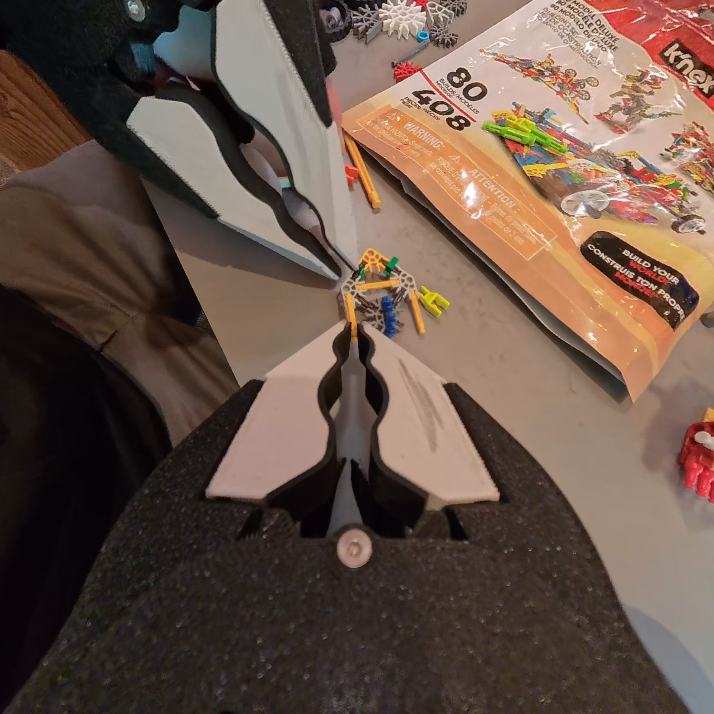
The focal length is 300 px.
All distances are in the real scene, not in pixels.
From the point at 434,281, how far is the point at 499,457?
13.1 centimetres

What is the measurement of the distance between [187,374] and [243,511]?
0.763 ft

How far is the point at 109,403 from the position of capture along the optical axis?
203mm

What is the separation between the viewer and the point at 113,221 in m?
0.303

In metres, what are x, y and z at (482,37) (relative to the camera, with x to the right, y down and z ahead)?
(0.099, -0.251, 0.235)

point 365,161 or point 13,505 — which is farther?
point 365,161

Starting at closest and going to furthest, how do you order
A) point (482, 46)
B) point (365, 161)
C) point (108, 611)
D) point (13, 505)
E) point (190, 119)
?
1. point (108, 611)
2. point (190, 119)
3. point (13, 505)
4. point (365, 161)
5. point (482, 46)

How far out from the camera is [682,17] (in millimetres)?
247

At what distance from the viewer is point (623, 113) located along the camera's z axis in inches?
8.80

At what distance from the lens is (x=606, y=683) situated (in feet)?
0.126

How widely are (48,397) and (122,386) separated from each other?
6.3 centimetres

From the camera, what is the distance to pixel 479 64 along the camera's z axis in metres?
0.230

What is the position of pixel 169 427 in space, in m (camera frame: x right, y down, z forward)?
(-0.151, 0.057, 0.240)

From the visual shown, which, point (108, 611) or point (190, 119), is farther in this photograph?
point (190, 119)

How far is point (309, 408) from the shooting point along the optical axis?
0.281 feet

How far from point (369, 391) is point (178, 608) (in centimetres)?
7.3

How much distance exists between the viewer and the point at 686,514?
0.152 metres

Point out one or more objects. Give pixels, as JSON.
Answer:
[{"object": "orange rod", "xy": [351, 315]}]
